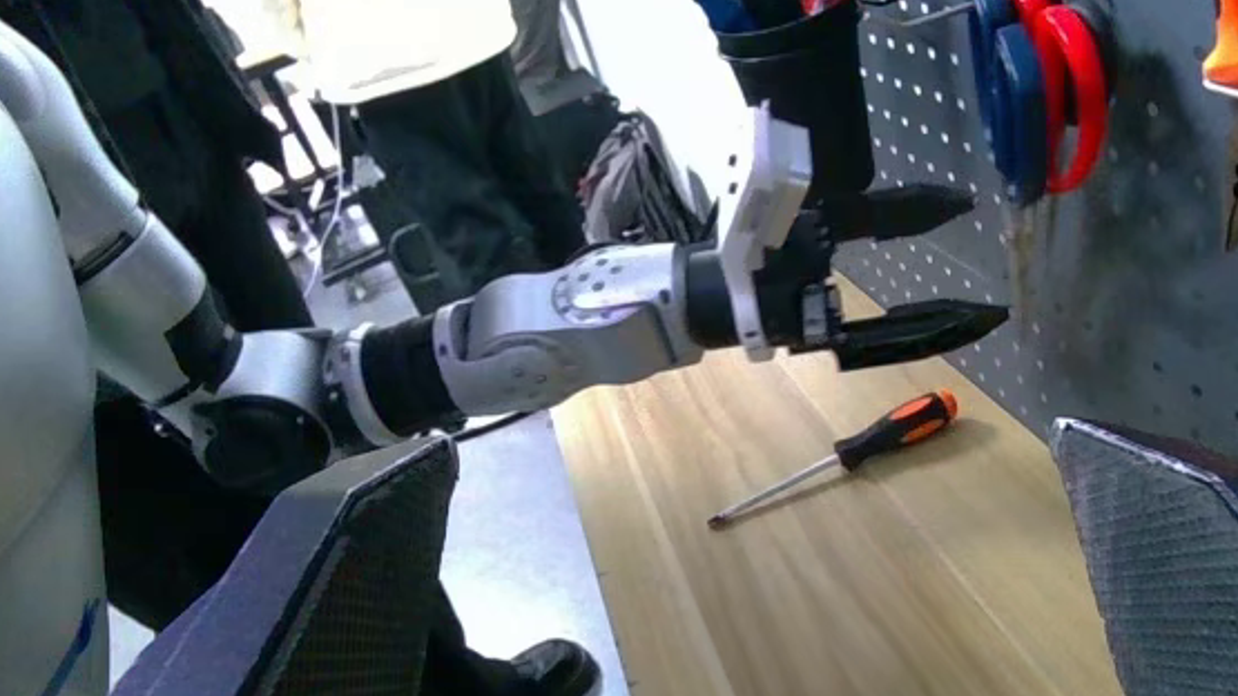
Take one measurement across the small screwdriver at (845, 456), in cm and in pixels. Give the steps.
Real span ≈ 17.9 cm
Opposite edges: (709, 525), (956, 401)
Span in the image = √((956 − 709)² + (525 − 401)²) = 276 px
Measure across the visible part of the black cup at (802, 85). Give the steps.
Real span ≈ 6.1 cm
Opposite edges: (743, 91), (859, 80)
Span in the image = √((859 − 743)² + (91 − 80)²) = 117 px
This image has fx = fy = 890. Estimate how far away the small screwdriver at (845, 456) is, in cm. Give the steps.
Depth = focal length × real span ÷ span in the image = 890 × 17.9 ÷ 276 = 57.7 cm
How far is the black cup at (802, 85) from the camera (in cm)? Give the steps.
Depth = focal length × real span ÷ span in the image = 890 × 6.1 ÷ 117 = 46.4 cm
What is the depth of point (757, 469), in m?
0.601
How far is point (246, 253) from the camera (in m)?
0.862
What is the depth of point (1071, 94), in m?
0.338
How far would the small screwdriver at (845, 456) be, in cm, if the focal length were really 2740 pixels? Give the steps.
Depth = focal length × real span ÷ span in the image = 2740 × 17.9 ÷ 276 = 177.7 cm
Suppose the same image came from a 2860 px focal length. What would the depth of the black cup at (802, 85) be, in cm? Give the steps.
Depth = focal length × real span ÷ span in the image = 2860 × 6.1 ÷ 117 = 149.1 cm
